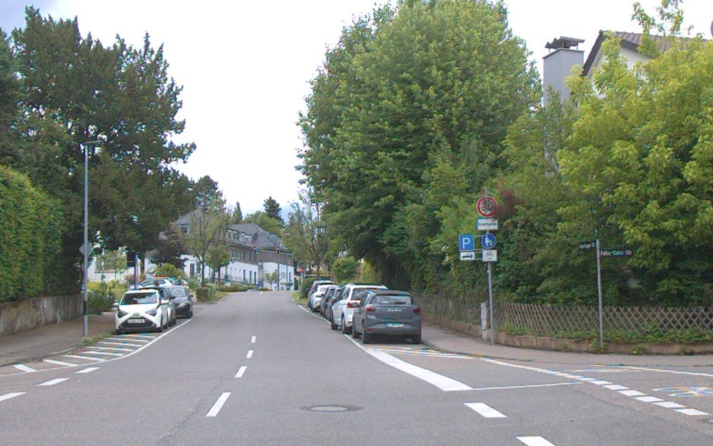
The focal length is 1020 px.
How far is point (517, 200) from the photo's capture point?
2907cm

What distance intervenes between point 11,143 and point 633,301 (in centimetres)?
2179

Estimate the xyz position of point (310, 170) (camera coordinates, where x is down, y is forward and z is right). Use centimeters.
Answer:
(-245, 4996, -227)

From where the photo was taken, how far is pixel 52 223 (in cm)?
3559

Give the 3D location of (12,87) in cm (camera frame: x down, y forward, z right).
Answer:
(-454, 3606, -1211)

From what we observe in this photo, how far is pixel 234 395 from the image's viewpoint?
14.3 metres

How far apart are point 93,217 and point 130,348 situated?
11037mm

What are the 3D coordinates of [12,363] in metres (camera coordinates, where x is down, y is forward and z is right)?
(3.13, 23.71, -8.06)

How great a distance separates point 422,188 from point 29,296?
18320mm

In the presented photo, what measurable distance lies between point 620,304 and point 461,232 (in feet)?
19.8

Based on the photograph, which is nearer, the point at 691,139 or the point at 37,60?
the point at 691,139

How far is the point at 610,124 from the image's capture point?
963 inches

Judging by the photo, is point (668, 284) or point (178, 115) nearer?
point (668, 284)

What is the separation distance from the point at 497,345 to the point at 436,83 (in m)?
17.8

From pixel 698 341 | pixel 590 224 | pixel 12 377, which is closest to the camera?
pixel 12 377

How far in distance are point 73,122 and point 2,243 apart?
11.0m

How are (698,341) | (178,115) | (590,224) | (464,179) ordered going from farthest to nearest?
(178,115)
(464,179)
(590,224)
(698,341)

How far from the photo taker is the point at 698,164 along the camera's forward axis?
23486 millimetres

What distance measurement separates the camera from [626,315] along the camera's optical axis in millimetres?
24597

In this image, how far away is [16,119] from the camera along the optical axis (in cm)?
3626

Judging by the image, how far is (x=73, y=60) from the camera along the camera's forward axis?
4015cm

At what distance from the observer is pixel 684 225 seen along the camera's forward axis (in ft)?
77.5

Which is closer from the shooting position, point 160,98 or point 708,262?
point 708,262
